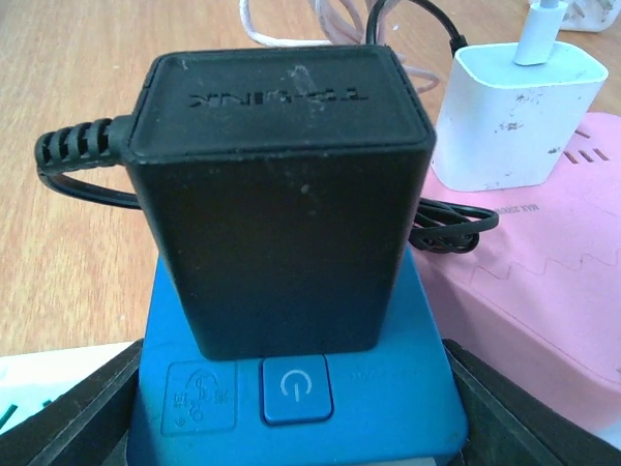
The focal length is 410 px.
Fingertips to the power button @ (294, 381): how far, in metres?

approx 0.020 m

